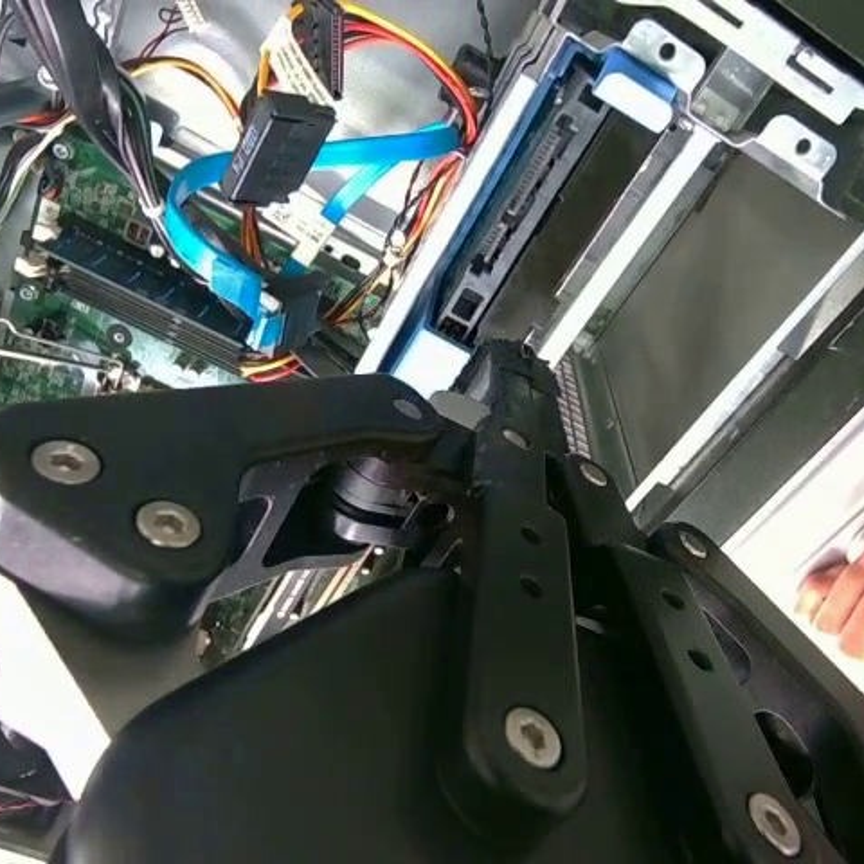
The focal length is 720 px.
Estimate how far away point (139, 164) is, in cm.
23.0
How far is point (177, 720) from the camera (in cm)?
5.7
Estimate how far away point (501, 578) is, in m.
0.08
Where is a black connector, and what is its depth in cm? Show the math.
Location: (288, 126)
Edge pixels: (255, 205), (302, 95)
Span in pixels = sqrt((302 - 255)^2 + (205 - 95)^2) = 120 px
Physical span: about 2.4 cm
Depth = focal length * physical span / span in pixels = 720 * 2.4 / 120 = 14.4 cm
